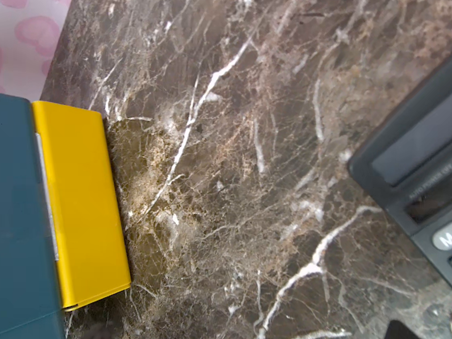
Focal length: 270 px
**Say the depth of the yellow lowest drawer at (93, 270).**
Approximately 27.5 cm.

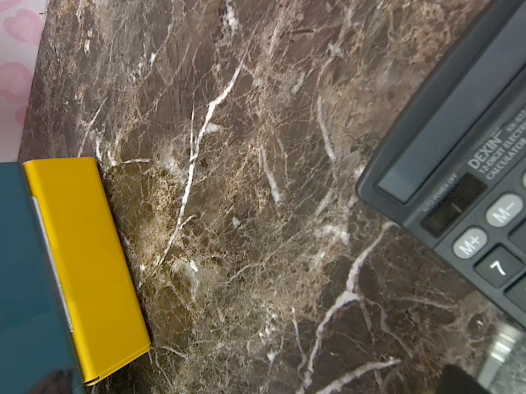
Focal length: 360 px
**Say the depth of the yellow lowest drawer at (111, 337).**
Approximately 33.3 cm.

